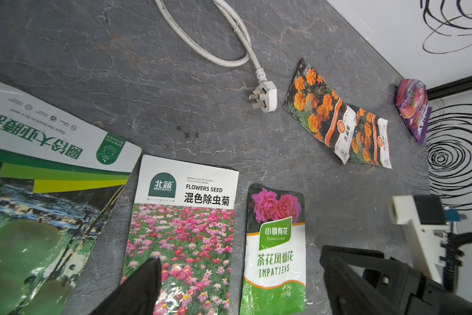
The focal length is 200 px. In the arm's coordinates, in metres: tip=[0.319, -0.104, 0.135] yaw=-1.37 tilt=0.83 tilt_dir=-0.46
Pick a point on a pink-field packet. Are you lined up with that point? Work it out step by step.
Pink-field packet: pixel (181, 232)
Where the gripper would land if it went straight down: (172, 221)
Gap right in the image ~ 0.010 m
Gap up in the image ~ -0.010 m
Image right, in the arm's axes = (cos(yaw), sin(yaw)) = (cos(-1.37), sin(-1.37)) = (0.199, -0.980)
Image up, in the arm's axes = (-sin(yaw), cos(yaw)) = (0.980, 0.199)
Move = gap right * image right + gap up * image up = 0.010 * (0.199, -0.980) + (-0.010) * (0.980, 0.199) = (-0.008, -0.012) m
New position = tip + move = (0.319, -0.104) + (-0.008, -0.012) = (0.311, -0.116) m
Length of the move = sqrt((-0.008)**2 + (-0.012)**2) = 0.014 m
Lined up (within 0.02 m)? 0.014 < 0.02, so yes
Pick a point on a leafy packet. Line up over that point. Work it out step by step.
Leafy packet: pixel (274, 257)
Where the gripper would land if it went straight down: (172, 221)
Gap right in the image ~ 0.130 m
Gap up in the image ~ -0.053 m
Image right, in the arm's axes = (cos(yaw), sin(yaw)) = (cos(-1.37), sin(-1.37)) = (0.199, -0.980)
Image up, in the arm's axes = (-sin(yaw), cos(yaw)) = (0.980, 0.199)
Move = gap right * image right + gap up * image up = 0.130 * (0.199, -0.980) + (-0.053) * (0.980, 0.199) = (-0.026, -0.138) m
New position = tip + move = (0.319, -0.104) + (-0.026, -0.138) = (0.293, -0.242) m
Length of the move = sqrt((-0.026)**2 + (-0.138)**2) = 0.140 m
Lined up to begin with (within 0.02 m)? 0.140 >= 0.02, so no
